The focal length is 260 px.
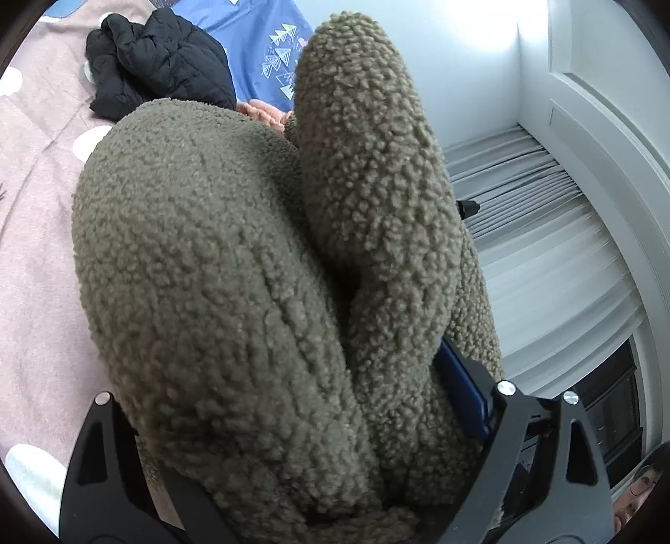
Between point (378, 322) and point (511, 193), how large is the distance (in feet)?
6.309

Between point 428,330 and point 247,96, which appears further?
point 247,96

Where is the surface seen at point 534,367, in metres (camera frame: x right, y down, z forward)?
(1.111, 0.556, 1.039)

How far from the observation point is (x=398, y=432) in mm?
75

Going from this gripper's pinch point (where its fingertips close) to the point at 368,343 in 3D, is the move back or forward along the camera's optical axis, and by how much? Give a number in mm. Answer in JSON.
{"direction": "back", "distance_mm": 57}

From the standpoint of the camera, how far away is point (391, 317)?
7.4cm

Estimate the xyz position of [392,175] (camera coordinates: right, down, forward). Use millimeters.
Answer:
(16, -27, 69)

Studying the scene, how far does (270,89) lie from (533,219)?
5.663 feet

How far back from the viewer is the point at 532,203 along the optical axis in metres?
1.360

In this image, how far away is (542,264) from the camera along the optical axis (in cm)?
122.6

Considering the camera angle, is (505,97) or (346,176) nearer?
(346,176)

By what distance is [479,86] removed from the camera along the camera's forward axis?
126.8cm

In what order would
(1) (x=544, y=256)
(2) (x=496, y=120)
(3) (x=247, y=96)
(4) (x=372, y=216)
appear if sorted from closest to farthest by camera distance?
(4) (x=372, y=216) < (3) (x=247, y=96) < (1) (x=544, y=256) < (2) (x=496, y=120)

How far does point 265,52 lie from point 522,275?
177.0 cm

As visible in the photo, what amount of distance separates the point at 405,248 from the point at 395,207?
0.040 feet

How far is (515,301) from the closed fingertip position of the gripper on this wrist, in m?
1.535

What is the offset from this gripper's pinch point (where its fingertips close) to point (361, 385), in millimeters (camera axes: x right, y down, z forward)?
(8, 1, -58)

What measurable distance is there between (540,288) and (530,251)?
10.01 inches

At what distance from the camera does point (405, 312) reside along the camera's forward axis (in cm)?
7.4

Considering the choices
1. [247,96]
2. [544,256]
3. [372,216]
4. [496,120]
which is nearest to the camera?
[372,216]

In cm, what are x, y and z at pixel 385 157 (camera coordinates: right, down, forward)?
(1.4, -3.2, 6.8)

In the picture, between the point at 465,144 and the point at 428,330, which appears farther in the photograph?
the point at 465,144

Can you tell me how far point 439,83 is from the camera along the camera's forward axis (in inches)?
48.82

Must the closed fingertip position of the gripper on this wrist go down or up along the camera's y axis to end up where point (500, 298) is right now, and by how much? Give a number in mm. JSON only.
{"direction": "down", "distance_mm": 141}

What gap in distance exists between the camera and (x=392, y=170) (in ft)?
0.226

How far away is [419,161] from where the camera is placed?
0.226ft

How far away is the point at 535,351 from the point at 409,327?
154.0cm
